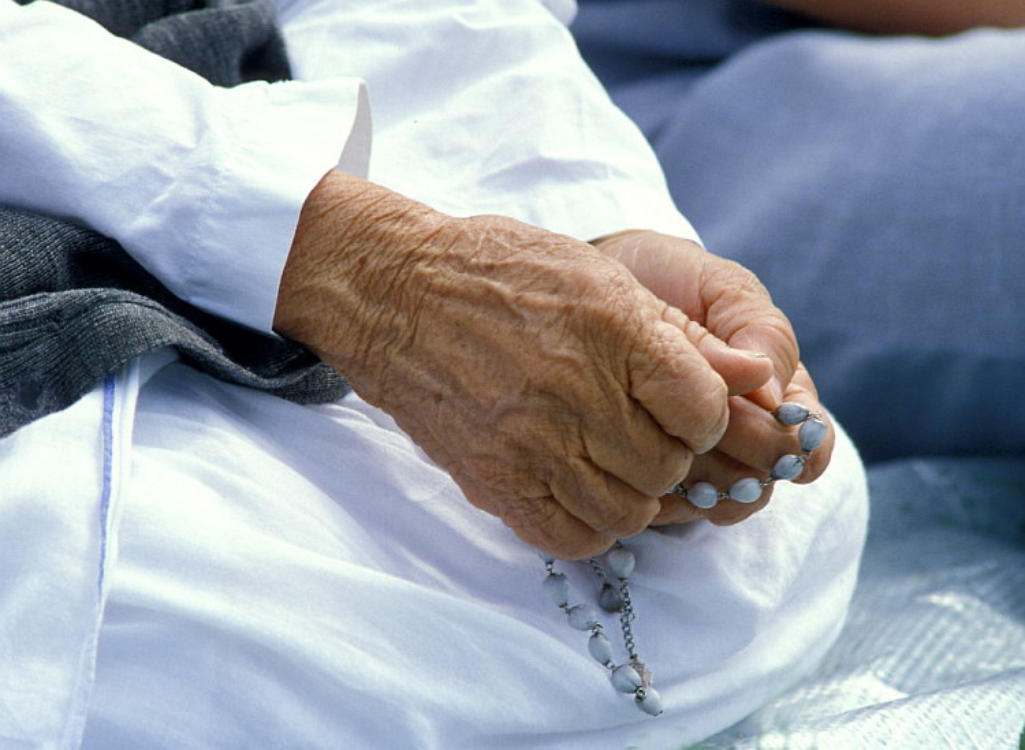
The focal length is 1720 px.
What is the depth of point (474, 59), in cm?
80.9
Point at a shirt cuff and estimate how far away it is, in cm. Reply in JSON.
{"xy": [254, 191], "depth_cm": 62.7}
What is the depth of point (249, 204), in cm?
62.7
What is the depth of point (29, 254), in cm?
60.6
